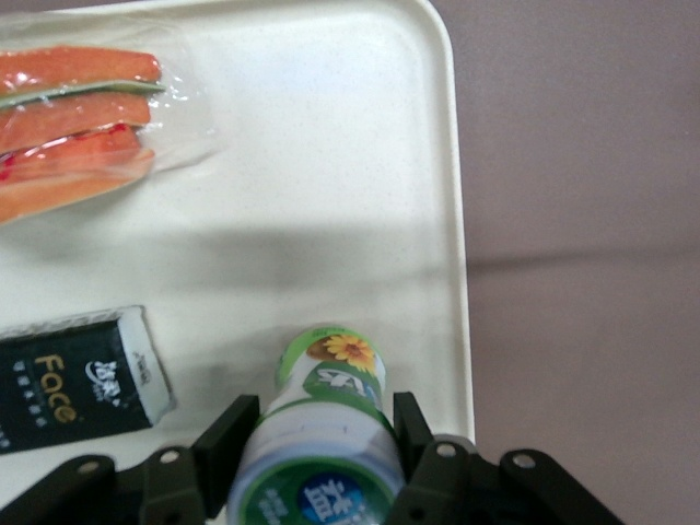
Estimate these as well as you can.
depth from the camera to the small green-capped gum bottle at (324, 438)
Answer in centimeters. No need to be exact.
Approximately 12 cm
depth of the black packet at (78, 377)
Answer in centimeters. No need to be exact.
Approximately 18 cm
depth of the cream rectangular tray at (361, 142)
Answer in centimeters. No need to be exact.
Approximately 19 cm
